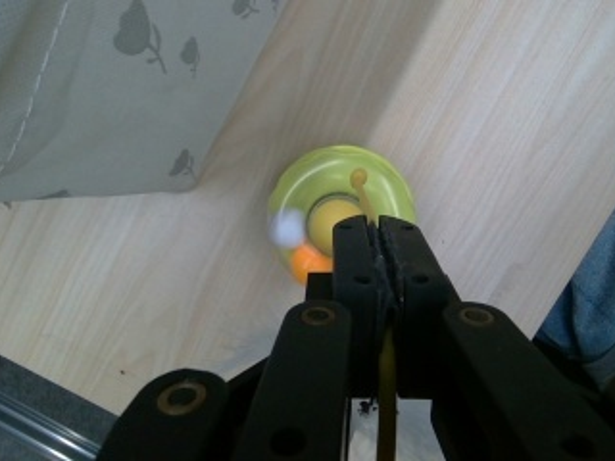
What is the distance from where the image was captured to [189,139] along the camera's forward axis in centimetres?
24.4

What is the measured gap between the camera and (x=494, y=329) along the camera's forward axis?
0.069 m

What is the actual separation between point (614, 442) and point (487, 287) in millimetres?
257

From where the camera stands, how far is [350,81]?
277 mm

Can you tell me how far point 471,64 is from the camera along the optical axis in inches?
10.53

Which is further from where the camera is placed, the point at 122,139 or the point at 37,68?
the point at 122,139

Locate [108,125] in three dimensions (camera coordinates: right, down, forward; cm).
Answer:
(-7.5, -4.0, 16.3)

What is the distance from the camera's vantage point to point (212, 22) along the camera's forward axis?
191mm

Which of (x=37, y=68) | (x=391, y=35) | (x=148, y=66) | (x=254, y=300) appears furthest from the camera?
(x=254, y=300)

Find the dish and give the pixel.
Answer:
(314,181)

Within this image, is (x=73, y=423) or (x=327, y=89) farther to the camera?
(x=73, y=423)

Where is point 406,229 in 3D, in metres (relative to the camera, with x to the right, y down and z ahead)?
(0.031, 0.000, 0.127)

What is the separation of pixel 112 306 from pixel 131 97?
199 mm

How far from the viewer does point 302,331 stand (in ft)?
0.231

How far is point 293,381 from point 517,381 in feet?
0.103

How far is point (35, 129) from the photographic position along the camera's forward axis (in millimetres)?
128

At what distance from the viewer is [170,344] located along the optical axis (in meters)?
0.315

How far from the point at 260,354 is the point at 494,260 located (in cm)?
18.1

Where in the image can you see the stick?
(364, 198)
